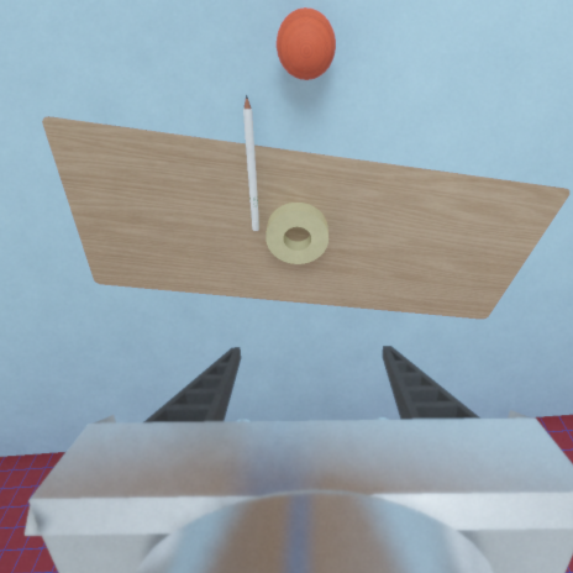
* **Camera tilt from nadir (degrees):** 41
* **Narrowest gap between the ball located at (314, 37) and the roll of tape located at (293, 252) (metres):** 0.125
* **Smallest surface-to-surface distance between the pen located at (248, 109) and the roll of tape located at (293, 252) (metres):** 0.008
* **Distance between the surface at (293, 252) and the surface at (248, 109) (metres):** 0.156
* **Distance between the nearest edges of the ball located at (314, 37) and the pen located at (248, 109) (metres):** 0.045
